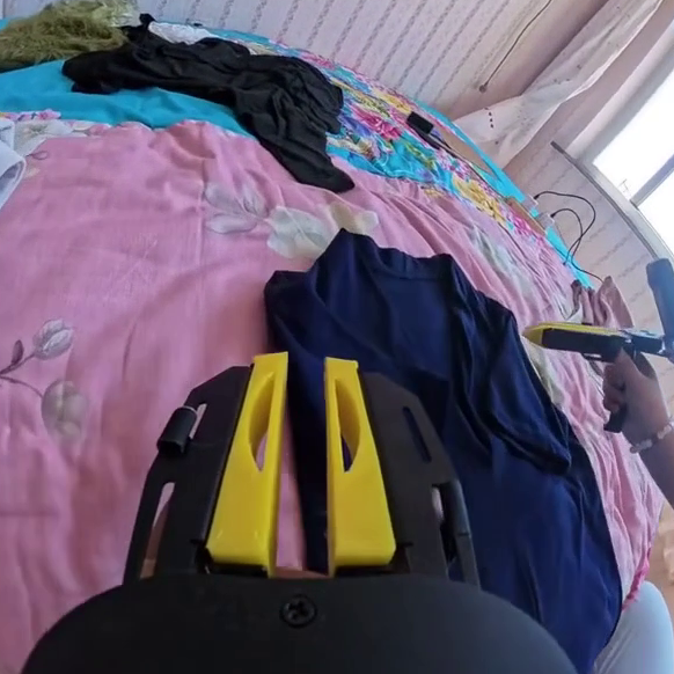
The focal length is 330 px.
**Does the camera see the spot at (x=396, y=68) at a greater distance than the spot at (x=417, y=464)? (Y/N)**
Y

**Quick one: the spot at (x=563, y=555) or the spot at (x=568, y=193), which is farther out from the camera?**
The spot at (x=568, y=193), it's more distant.

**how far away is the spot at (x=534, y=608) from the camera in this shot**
Approximately 19.6 centimeters.

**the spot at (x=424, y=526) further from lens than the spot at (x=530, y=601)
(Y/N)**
N

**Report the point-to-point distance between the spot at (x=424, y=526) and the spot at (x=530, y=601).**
roughly 27.9 centimeters

